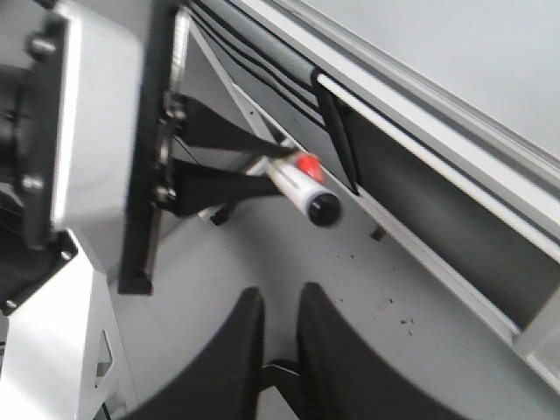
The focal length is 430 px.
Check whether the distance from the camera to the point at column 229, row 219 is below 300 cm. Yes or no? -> Yes
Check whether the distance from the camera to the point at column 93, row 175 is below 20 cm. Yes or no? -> Yes
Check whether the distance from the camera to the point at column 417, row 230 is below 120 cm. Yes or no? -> Yes
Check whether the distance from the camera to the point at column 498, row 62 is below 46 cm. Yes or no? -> Yes
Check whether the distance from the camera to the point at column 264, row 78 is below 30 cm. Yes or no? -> No
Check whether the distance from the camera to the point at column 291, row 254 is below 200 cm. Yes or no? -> Yes
